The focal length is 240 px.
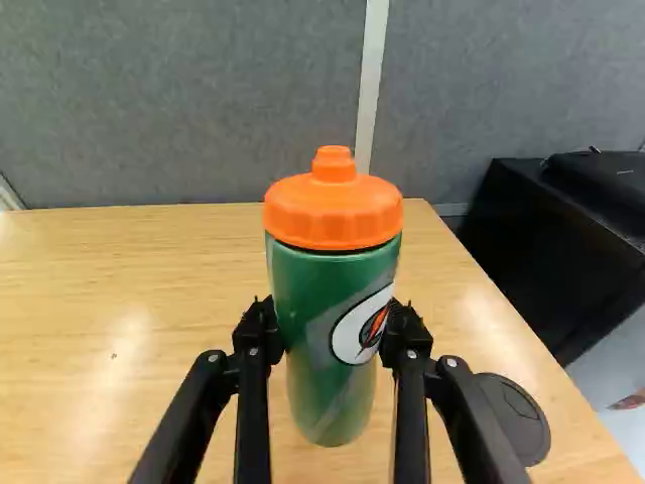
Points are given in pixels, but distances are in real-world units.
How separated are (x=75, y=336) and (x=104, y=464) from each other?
18.7 cm

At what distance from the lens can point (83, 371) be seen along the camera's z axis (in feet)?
0.94

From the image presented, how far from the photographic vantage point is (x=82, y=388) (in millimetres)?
271

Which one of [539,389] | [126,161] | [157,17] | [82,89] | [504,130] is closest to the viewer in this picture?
[539,389]

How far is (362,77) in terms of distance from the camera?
48.9cm

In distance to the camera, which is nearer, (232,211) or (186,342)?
(186,342)

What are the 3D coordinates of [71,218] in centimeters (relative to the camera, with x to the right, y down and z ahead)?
(-59.2, -7.6, 53.3)

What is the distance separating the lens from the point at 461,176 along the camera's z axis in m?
0.65

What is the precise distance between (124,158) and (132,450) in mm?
567

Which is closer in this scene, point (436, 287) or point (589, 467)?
point (589, 467)

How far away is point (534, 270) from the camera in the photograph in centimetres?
51.1

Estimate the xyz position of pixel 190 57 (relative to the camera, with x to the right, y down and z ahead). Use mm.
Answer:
(-260, -359, 437)

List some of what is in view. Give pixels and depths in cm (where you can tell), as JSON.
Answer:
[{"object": "round black cable cover", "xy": [514, 417]}, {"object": "tabletop", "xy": [122, 353], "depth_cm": 30.4}, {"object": "orange lid", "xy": [333, 212]}, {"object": "bottle", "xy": [317, 304]}]

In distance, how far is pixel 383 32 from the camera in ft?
1.47

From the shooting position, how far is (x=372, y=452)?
23.7 centimetres

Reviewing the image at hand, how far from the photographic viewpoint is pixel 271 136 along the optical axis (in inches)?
21.22

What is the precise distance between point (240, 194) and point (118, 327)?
0.38 metres

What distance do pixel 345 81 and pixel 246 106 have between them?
21.1cm
